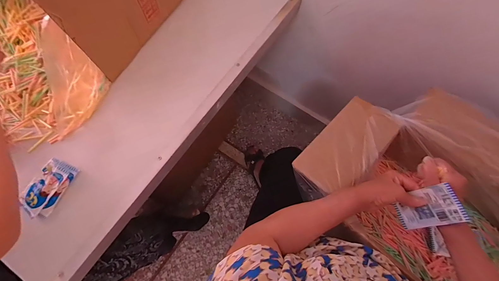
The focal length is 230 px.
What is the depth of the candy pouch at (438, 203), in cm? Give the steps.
Opposite edges: (396, 212), (461, 203)
Real span ≈ 11.9 cm
Span in the image = √((461 − 396)² + (212 − 203)²) = 66 px
Depth = focal length × real span / span in the image = 230 × 11.9 / 66 = 41.5 cm
